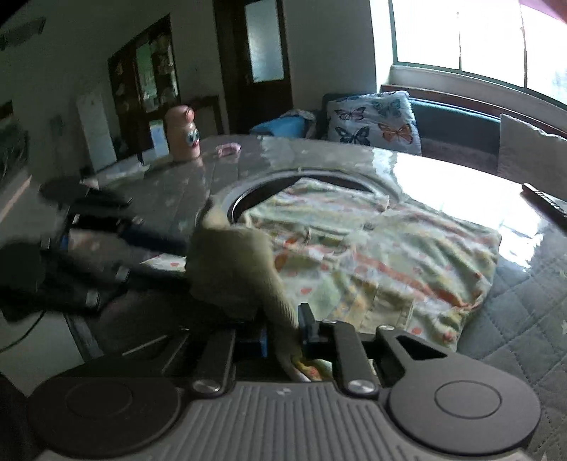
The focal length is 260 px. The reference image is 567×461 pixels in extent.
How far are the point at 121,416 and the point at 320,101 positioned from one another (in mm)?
2376

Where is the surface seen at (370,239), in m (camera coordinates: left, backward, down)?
(-0.103, -0.301, -0.006)

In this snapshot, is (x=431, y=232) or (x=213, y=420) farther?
(x=431, y=232)

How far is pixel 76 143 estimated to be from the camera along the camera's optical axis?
3418 millimetres

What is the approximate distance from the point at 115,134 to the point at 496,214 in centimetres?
540.0

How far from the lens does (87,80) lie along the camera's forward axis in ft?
9.993

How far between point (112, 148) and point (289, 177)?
4.932 metres

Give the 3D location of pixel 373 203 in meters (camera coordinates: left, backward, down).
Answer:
(-0.137, -0.384, -0.064)

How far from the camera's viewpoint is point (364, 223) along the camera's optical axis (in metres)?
0.337

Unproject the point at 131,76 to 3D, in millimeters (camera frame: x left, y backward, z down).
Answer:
(2609, -3233, -2883)

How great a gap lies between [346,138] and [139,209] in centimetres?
145.3

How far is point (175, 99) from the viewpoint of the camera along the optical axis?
2871 millimetres

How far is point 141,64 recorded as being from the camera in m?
3.045

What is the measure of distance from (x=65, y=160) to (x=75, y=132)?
0.559 m

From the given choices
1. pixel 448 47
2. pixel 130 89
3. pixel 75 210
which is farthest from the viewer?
pixel 130 89

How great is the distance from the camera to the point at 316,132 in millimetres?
1831

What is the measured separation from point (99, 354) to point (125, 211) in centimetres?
14.6

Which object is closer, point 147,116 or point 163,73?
point 163,73

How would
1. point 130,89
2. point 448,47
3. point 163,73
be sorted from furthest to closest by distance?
point 130,89
point 163,73
point 448,47

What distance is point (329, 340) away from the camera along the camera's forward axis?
90 millimetres

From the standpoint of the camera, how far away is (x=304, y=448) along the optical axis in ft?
0.122

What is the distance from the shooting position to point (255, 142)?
747 mm

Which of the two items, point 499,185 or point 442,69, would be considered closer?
point 499,185
